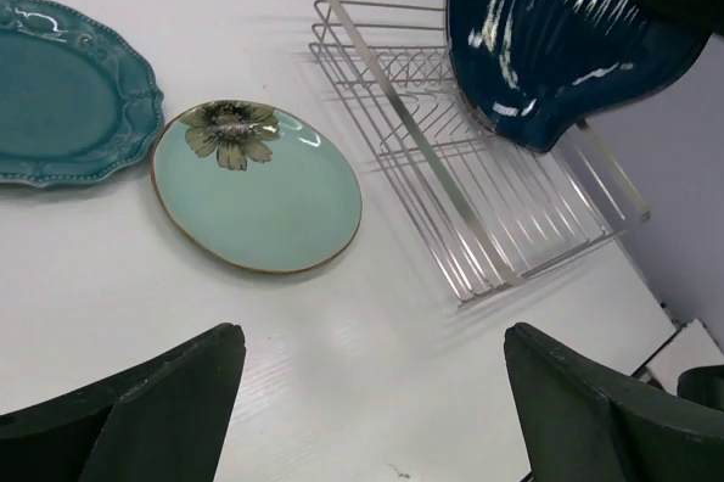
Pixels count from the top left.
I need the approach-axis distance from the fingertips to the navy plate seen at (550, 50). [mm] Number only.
230

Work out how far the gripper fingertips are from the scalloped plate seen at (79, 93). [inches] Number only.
16

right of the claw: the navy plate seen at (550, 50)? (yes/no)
Yes.

